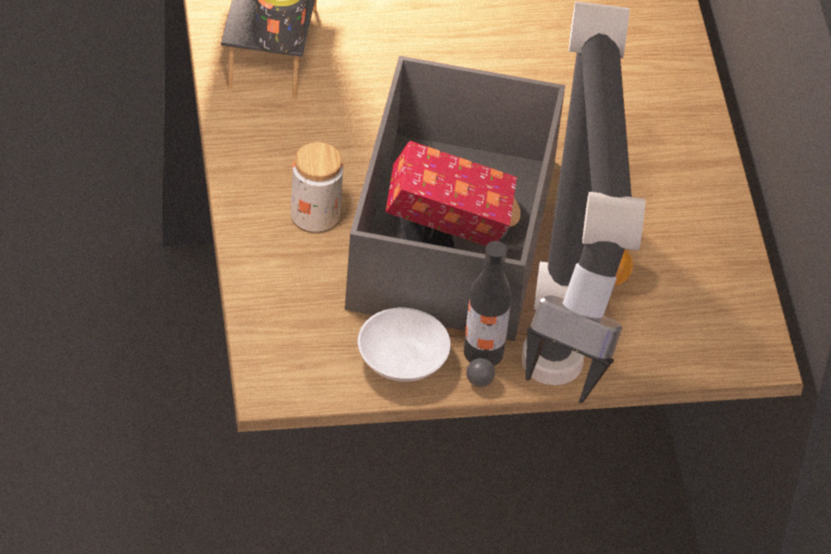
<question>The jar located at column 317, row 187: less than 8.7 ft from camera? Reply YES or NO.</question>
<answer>NO.</answer>
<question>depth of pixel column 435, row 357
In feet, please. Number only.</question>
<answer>15.8</answer>
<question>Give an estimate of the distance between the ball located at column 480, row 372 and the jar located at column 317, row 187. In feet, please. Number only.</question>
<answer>1.3</answer>
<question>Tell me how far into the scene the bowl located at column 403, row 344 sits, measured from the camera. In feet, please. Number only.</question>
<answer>15.9</answer>
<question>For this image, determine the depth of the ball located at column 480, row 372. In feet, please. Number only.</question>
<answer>15.7</answer>
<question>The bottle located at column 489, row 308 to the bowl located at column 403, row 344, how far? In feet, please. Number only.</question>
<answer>0.6</answer>
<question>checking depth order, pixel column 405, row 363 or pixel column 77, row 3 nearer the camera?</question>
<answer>pixel column 405, row 363</answer>
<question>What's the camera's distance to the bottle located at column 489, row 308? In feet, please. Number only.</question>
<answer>15.6</answer>
